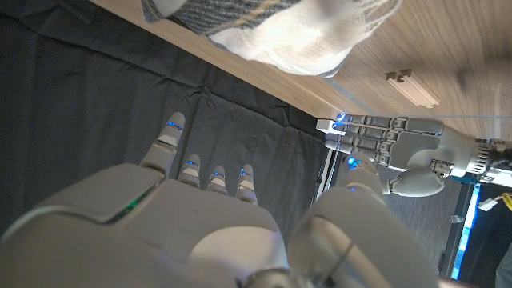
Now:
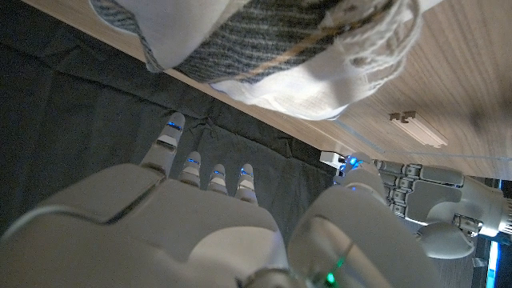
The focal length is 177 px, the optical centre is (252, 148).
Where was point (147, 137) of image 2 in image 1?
[143, 108]
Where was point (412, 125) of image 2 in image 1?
[407, 84]
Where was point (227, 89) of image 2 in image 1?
[226, 40]
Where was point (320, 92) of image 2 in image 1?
[319, 37]
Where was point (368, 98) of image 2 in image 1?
[366, 56]
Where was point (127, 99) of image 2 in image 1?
[119, 66]
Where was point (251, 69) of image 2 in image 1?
[252, 9]
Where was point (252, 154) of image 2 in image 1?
[249, 123]
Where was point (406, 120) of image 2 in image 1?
[402, 79]
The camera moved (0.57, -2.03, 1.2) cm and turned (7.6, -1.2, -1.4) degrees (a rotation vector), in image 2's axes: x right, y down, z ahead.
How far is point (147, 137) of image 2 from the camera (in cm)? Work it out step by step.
Same point in image 1: (143, 108)
Lens distortion: small
With the camera's turn undone = (143, 108) rotated by (-7.6, 1.2, 1.4) degrees = (151, 130)
Disparity in y = 130 - 137 = -7 px, too small to triangulate
Estimated depth: about 55.6 cm
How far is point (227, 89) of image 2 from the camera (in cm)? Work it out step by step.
Same point in image 1: (226, 40)
Lens distortion: small, but non-square pixels can throw off triangulation
Estimated depth: about 17.2 cm
